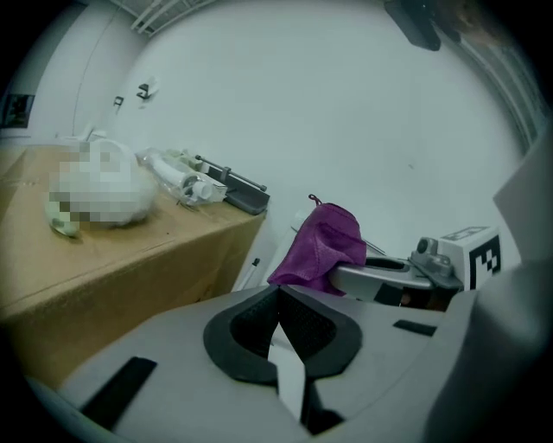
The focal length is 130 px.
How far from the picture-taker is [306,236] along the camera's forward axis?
5.19 inches

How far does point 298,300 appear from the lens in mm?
78

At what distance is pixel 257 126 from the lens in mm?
416

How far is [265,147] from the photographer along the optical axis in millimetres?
423

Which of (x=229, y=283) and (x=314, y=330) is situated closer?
(x=314, y=330)

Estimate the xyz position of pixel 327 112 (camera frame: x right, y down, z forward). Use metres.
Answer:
(0.174, -0.373, 0.353)

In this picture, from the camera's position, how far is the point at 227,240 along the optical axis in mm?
267

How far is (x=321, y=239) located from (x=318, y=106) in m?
0.482

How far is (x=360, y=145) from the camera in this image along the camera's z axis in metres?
0.350

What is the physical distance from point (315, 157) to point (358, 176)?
152 mm

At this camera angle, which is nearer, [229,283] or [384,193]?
[384,193]

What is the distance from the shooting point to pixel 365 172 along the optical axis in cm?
36.2

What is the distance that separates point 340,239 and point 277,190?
334 mm

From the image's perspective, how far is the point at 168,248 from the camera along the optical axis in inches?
5.08

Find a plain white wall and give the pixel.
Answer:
(346, 105)

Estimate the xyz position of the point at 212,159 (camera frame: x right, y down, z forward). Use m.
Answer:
(-0.267, -0.252, 0.475)

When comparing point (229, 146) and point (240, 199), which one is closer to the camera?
point (240, 199)

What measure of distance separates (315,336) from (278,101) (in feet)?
1.979
